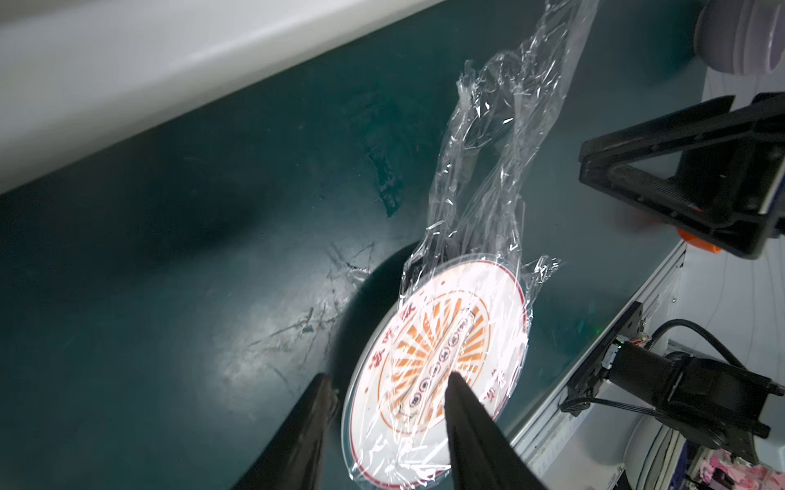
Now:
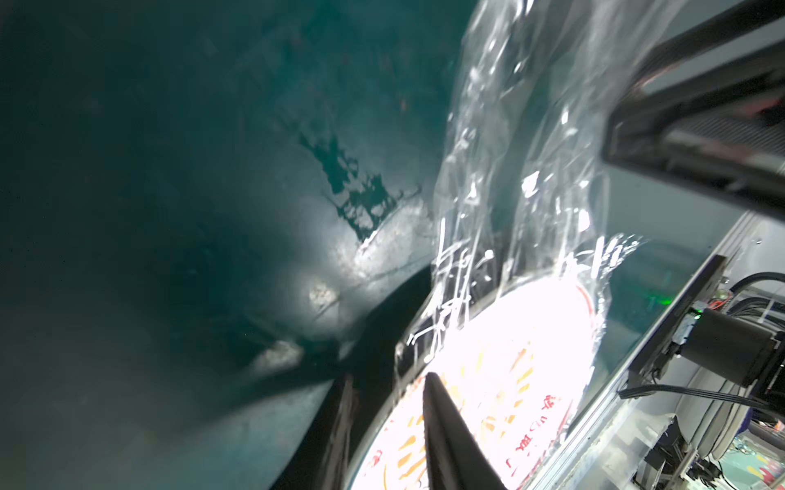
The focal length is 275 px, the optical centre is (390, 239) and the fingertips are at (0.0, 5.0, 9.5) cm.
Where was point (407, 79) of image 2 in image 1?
[420, 136]
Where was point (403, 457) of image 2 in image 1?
[395, 373]
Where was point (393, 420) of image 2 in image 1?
[390, 333]
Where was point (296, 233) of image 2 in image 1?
[360, 201]
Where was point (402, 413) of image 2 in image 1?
[396, 332]
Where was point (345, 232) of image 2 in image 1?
[381, 207]
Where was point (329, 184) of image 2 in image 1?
[378, 179]
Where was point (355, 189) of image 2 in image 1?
[389, 184]
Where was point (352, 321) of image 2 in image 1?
[376, 261]
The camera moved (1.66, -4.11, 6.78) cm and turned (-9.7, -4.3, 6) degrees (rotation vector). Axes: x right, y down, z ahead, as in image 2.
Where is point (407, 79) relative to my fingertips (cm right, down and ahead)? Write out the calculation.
Same point in image 1: (420, 136)
Lens distortion: small
Corrected for the turn = (420, 136) rotated by (9.7, 4.3, -6) degrees = (430, 73)
Shift in x = 430 − 407 = 23 px
Pixels from centre = 430 − 390 = 40 px
Depth = (focal length × move right − pixels from centre × move ahead) ÷ shift = (275 × 1.66 − 40 × 6.78) ÷ 23 = (456.5 − 271.2) ÷ 23 = 185.3 ÷ 23 = 8.1 cm
Right of the camera ≈ 0.5 cm
Down from the camera ≈ -4.4 cm
From the fingertips = (right, down, depth) − fingertips = (0.5, -4.4, 8.1) − (0.0, 5.0, 9.5) = (0.5, -9.4, -1.4) cm
Would the fingertips close on that exact spot? no
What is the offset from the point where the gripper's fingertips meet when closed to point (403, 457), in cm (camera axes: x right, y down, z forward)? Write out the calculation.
Same point in image 1: (395, 373)
Lens distortion: small
Corrected for the turn = (395, 373) rotated by (9.7, 4.3, -6) degrees = (426, 318)
Shift in y = 318 − 457 = -139 px
Pixels from centre = 318 − 239 = 79 px
Depth = (focal length × move down − pixels from centre × move ahead) ÷ shift = (275 × (-4.11) − 79 × 6.78) ÷ (-139) = (-1130.25 − 535.62) ÷ (-139) = -1665.87 ÷ (-139) = 12.0 cm
Right of the camera ≈ 0.6 cm
Down from the camera ≈ 8.9 cm
From the fingertips = (right, down, depth) − fingertips = (0.6, 8.9, 12.0) − (0.0, 5.0, 9.5) = (0.6, 3.9, 2.5) cm
Would the fingertips close on that exact spot? no
